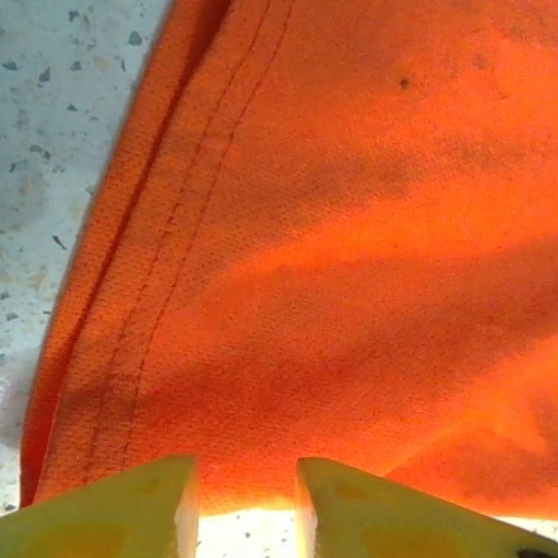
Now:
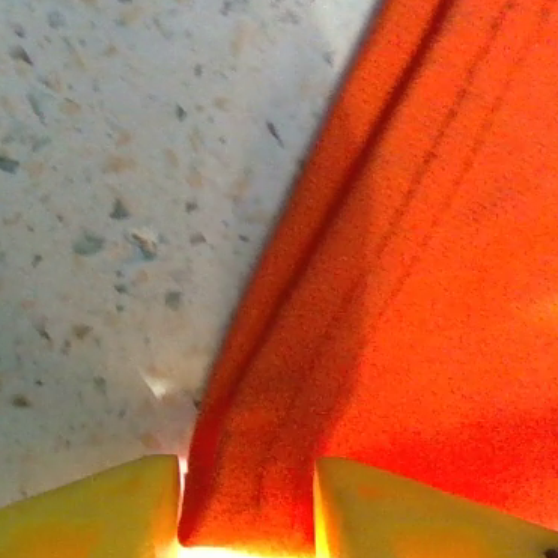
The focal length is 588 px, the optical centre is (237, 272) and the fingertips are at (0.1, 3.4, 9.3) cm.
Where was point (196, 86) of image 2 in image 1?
out of view
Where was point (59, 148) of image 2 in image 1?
out of view
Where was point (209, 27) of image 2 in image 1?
[2, 181]
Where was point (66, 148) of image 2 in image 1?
out of view
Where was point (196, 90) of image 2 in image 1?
out of view
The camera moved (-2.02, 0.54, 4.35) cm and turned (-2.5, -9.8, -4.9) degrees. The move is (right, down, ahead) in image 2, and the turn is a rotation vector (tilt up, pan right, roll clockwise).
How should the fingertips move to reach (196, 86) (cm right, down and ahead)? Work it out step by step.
In image 1: out of view, so can't triangulate
Estimated depth ≈ 7.6 cm
Right of the camera = (x - centre x) · depth / focal length = (196 - 237) · 7.6 / 588 = -0.5 cm
Down from the camera = (y - centre y) · depth / focal length = (86 - 272) · 7.6 / 588 = -2.4 cm
Offset = (right, down, depth) - fingertips = (-0.5, -2.4, 7.6) - (0.1, 3.4, 9.3) = (-0.6, -5.8, -1.7) cm
Between the fingers? no
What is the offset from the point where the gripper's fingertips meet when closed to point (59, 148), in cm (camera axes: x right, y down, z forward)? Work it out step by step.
In image 1: out of view, so can't triangulate
Estimated depth ≈ 7.4 cm
Right of the camera = (x - centre x) · depth / focal length = (59 - 237) · 7.4 / 588 = -2.2 cm
Down from the camera = (y - centre y) · depth / focal length = (148 - 272) · 7.4 / 588 = -1.6 cm
Offset = (right, down, depth) - fingertips = (-2.2, -1.6, 7.4) - (0.1, 3.4, 9.3) = (-2.3, -5.0, -1.9) cm
Between the fingers? no
